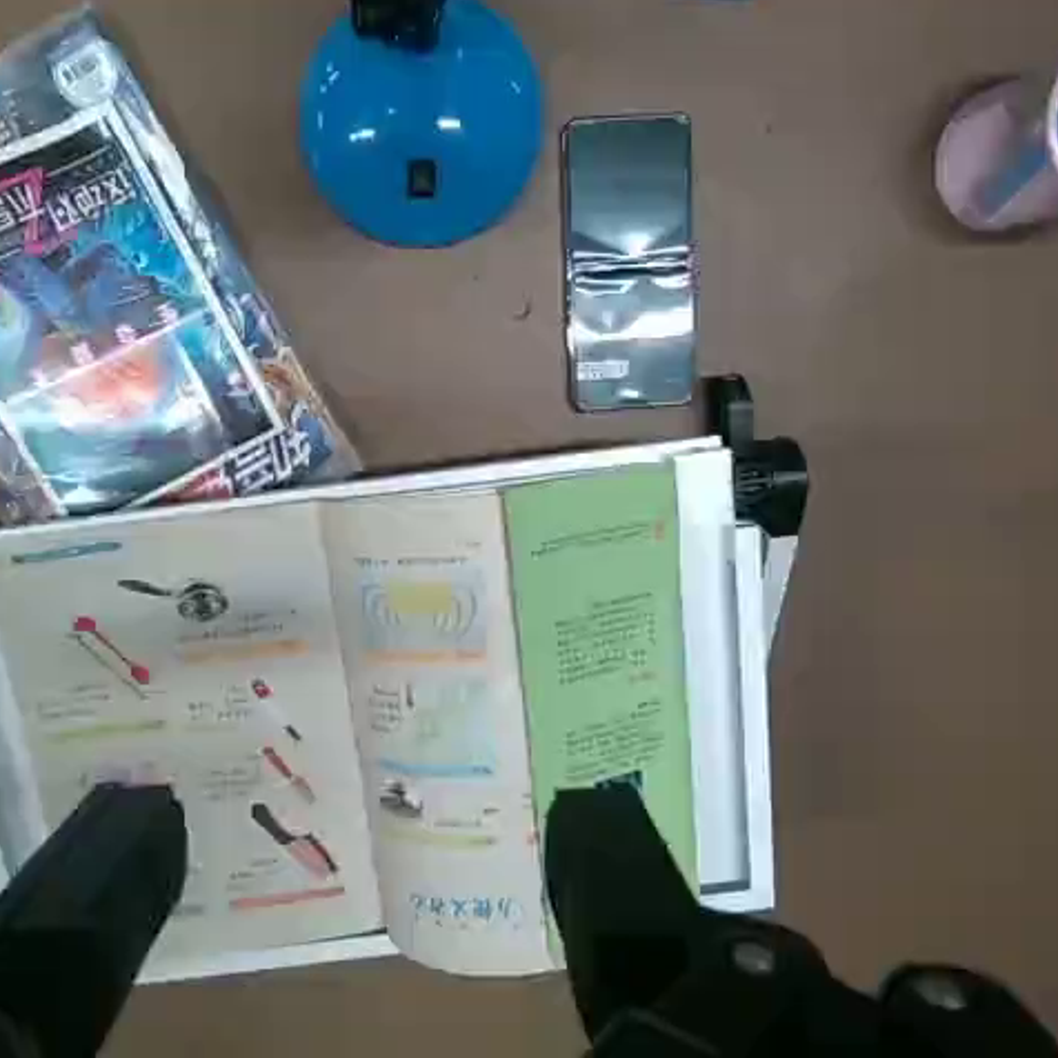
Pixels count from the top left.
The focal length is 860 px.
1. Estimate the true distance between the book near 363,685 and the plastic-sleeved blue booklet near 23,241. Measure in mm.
about 312 mm
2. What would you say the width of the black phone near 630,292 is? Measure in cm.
about 7.5 cm
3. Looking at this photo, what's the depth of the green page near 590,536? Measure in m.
about 0.394 m
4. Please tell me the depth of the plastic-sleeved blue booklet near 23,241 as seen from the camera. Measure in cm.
about 47.7 cm
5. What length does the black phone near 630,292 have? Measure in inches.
about 6.5 in
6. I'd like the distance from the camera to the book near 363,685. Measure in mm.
about 419 mm
